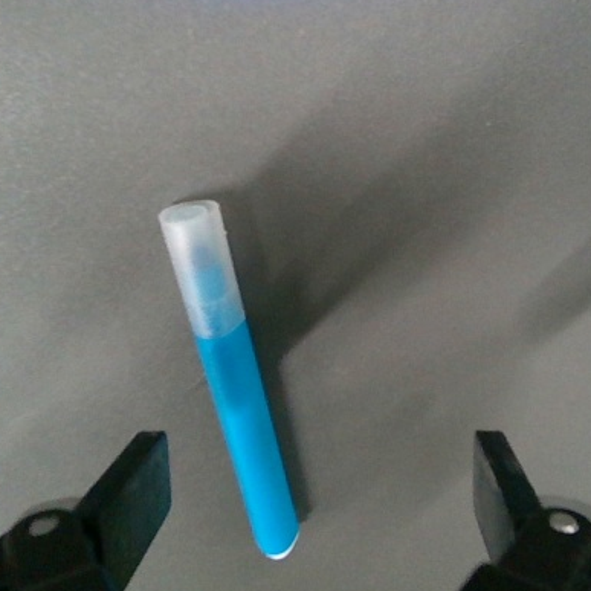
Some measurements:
- Is the width of the blue marker at [231, 385] above 30 mm?
- No.
- Tell me the distance from the viewpoint to the blue marker at [231, 385].
- About 168 mm.
